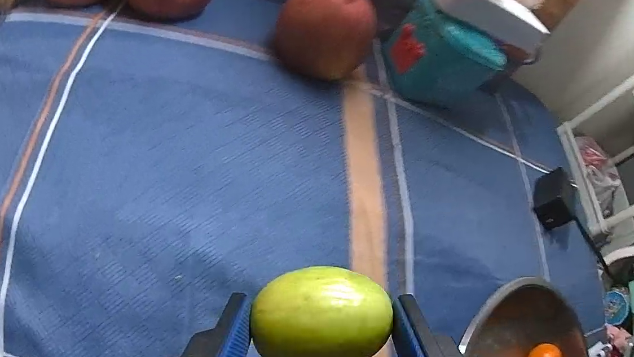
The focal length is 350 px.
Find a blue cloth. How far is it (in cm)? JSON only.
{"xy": [75, 185], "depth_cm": 15.0}
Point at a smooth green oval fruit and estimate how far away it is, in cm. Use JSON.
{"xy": [319, 318], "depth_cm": 10.5}
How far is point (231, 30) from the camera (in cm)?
24.0
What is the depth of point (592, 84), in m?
0.455
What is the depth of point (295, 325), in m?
0.105
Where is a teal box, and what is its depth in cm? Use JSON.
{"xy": [439, 60], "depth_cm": 26.0}
